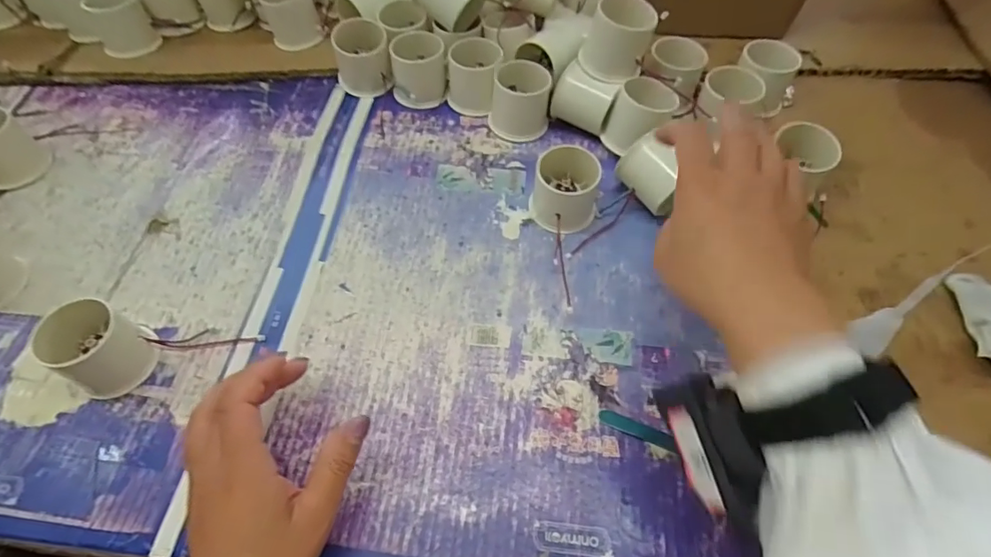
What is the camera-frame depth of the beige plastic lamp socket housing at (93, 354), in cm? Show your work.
Edges: (46, 314), (143, 382)
Physical span across the line of sight ≈ 8.1 cm
Span in pixels = √((143 - 46)² + (382 - 314)²) = 118 px
Focal length ≈ 520 px
Distance = focal length · physical span / span in pixels = 520 · 8.1 / 118 = 35.7 cm
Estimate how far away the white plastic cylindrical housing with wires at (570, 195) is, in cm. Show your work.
Edges: (565, 144), (565, 234)
Physical span across the line of sight ≈ 7.4 cm
Span in pixels = 234 - 144 = 90 px
Distance = focal length · physical span / span in pixels = 520 · 7.4 / 90 = 42.8 cm
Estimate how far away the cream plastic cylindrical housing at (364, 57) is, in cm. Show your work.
Edges: (359, 17), (359, 97)
Physical span across the line of sight ≈ 7.9 cm
Span in pixels = 97 - 17 = 80 px
Distance = focal length · physical span / span in pixels = 520 · 7.9 / 80 = 51.4 cm
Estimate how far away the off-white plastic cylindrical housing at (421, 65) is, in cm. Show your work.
Edges: (417, 30), (417, 109)
Physical span across the line of sight ≈ 7.7 cm
Span in pixels = 109 - 30 = 79 px
Distance = focal length · physical span / span in pixels = 520 · 7.7 / 79 = 50.7 cm
